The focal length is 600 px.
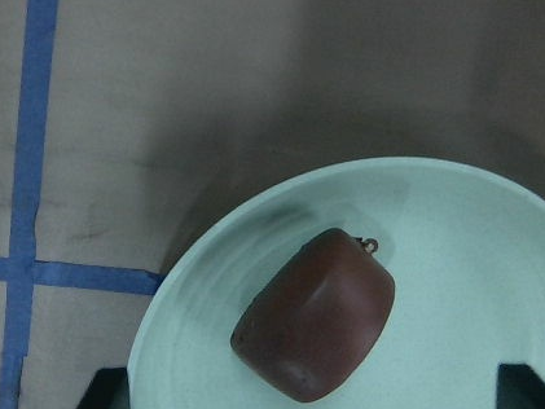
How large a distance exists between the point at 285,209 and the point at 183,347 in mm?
70

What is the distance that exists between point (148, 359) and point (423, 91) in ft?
0.479

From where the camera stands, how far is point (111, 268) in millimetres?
238

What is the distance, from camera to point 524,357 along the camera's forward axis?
0.263 meters

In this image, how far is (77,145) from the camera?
0.221m

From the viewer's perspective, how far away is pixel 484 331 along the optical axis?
0.261 metres

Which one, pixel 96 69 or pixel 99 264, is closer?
pixel 96 69

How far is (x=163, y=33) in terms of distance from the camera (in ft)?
0.694

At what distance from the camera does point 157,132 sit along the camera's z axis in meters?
0.223

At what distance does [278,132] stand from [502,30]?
0.306 feet

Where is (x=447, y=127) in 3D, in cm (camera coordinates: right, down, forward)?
(6.9, -3.0, 23.4)

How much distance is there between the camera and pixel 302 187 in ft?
0.688

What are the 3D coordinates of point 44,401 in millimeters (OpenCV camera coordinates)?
(-95, 82, 255)

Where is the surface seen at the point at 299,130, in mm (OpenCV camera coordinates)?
(10, -29, 228)

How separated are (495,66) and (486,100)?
13 mm

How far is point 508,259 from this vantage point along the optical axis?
24.6cm

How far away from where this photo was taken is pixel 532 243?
23.6cm

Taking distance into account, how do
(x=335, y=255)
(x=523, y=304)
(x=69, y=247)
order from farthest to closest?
(x=523, y=304)
(x=69, y=247)
(x=335, y=255)

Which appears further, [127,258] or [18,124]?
[127,258]

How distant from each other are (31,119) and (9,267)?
0.060 m

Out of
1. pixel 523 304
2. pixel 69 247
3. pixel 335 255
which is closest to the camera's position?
pixel 335 255

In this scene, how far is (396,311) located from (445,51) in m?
0.108

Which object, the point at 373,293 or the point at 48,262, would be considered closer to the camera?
the point at 373,293
